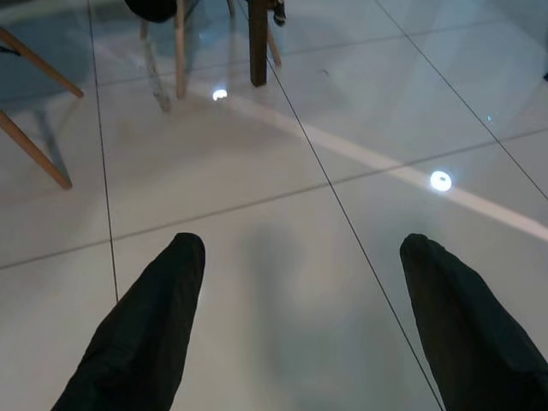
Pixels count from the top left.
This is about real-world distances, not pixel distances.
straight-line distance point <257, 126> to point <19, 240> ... 650 mm.
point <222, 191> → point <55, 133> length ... 500 mm.
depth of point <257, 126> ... 1002 mm.
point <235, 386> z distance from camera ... 661 mm.
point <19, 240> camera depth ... 802 mm.
